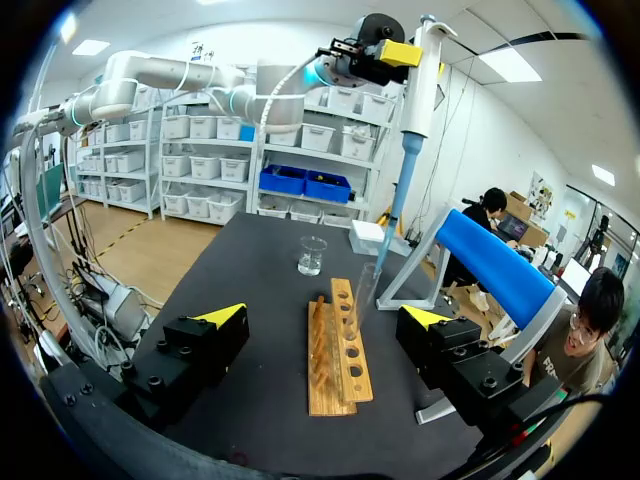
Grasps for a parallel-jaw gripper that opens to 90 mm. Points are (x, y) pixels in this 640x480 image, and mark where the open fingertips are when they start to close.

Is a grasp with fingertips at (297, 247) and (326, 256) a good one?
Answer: Yes

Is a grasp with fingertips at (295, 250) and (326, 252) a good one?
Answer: Yes

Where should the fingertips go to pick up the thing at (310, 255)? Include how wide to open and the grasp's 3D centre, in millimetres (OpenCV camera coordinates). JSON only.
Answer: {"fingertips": [[294, 250], [328, 256]], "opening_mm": 86, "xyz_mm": [-32, 48, 528]}

